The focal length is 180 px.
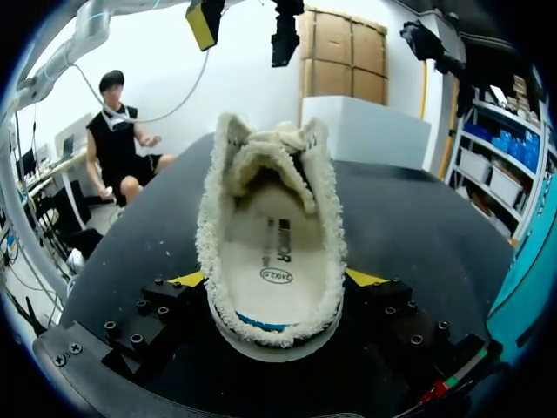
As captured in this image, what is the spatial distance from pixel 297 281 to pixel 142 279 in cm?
12.2

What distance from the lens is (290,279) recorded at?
0.286 feet

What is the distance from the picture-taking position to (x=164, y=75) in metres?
1.05

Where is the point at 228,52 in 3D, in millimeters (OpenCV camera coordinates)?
(-401, -1232, 1053)

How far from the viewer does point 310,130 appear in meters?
0.12

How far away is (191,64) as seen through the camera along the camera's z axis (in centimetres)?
105.3

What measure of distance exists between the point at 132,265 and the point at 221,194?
0.12 meters

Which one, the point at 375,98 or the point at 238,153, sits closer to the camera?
the point at 238,153

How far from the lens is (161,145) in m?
1.41

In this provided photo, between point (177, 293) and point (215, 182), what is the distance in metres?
0.06

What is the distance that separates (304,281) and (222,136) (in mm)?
95

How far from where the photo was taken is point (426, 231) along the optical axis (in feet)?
0.57

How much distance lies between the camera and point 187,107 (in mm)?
1264

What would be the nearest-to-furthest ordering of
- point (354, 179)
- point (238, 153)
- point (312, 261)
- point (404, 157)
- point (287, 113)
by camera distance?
1. point (312, 261)
2. point (238, 153)
3. point (354, 179)
4. point (404, 157)
5. point (287, 113)

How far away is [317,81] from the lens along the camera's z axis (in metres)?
1.17

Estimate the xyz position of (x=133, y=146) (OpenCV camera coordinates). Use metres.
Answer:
(-1.011, -0.418, 0.943)

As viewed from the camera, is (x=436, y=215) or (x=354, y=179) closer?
(x=436, y=215)

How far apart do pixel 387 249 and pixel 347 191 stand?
4.72 inches

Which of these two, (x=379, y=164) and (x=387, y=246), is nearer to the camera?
(x=387, y=246)

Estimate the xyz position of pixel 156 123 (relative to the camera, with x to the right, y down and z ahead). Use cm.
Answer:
(-111.1, -75.8, 128.1)

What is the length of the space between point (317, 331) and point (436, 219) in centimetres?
25.8

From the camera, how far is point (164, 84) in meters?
1.10

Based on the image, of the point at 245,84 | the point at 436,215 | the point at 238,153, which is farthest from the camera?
the point at 245,84
